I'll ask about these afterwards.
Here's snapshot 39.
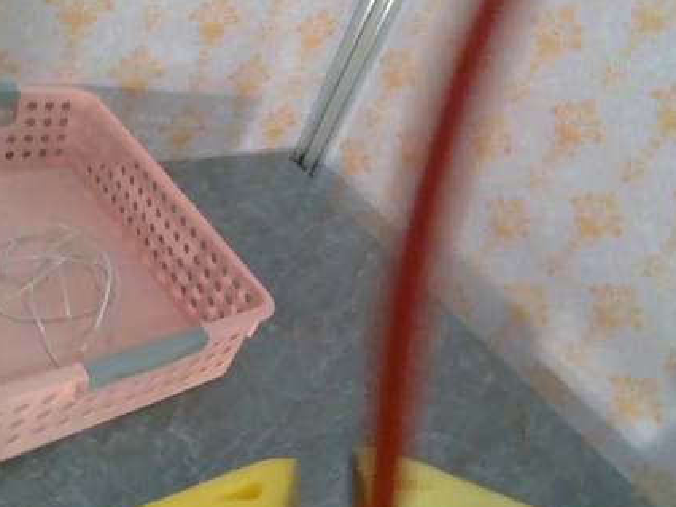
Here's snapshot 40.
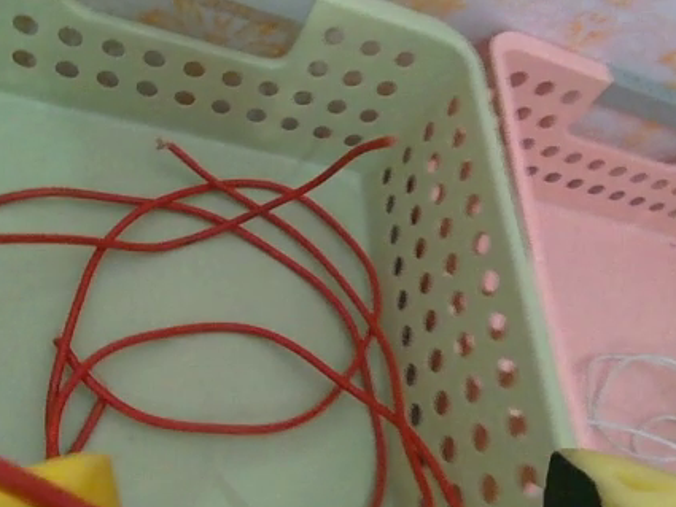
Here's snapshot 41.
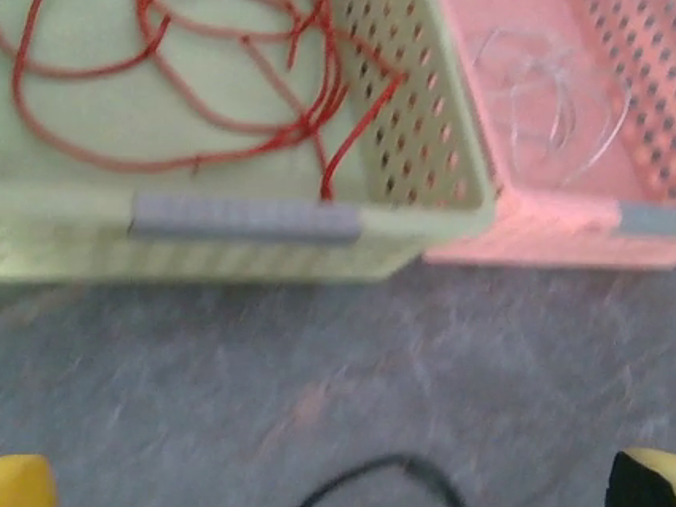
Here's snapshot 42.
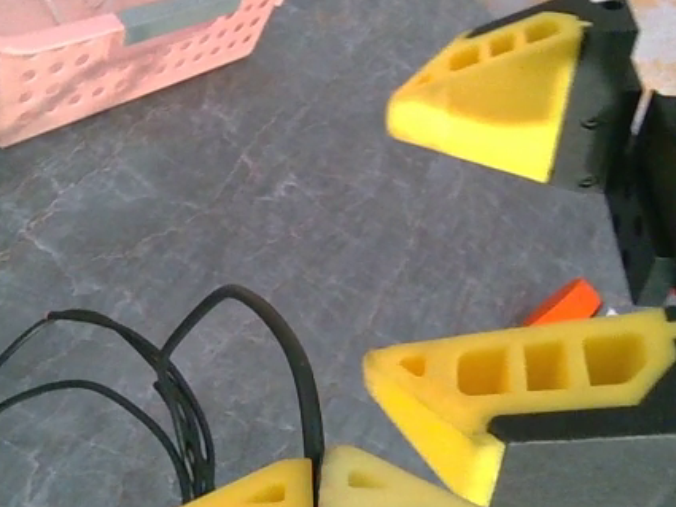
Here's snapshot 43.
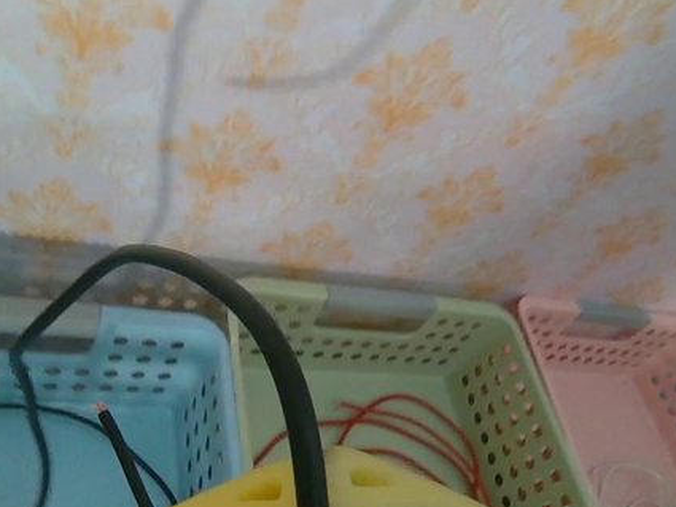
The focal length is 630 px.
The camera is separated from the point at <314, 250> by 37.5 cm.
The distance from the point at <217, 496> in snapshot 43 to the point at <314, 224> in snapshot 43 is 28.6 cm.
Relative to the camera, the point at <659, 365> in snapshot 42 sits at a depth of 11.1 cm.
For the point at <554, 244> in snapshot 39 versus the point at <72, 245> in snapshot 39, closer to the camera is the point at <72, 245> in snapshot 39.
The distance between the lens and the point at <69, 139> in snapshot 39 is 56.2 cm.
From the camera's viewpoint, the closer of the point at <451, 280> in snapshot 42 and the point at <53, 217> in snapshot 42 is the point at <53, 217> in snapshot 42.
